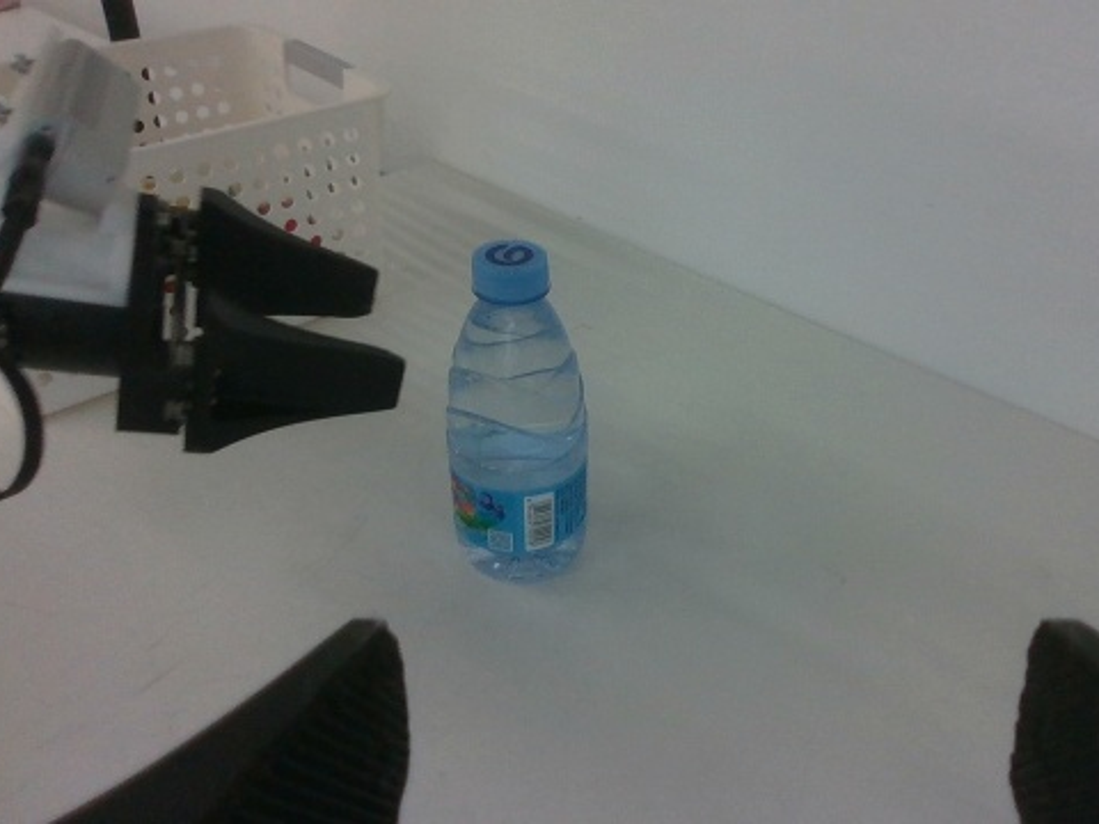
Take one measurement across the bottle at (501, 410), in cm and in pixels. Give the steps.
Actual span ≈ 6.1 cm
Endpoints: (447, 410), (584, 410)
Span in the image = 584 - 447 = 137 px
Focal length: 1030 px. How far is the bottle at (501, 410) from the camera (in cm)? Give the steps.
Depth = focal length · actual span / span in the image = 1030 · 6.1 / 137 = 45.9 cm
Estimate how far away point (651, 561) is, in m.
0.530
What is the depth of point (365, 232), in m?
0.685
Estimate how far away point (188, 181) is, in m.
0.568
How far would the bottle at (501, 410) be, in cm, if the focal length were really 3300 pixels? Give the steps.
Depth = focal length · actual span / span in the image = 3300 · 6.1 / 137 = 146.9 cm
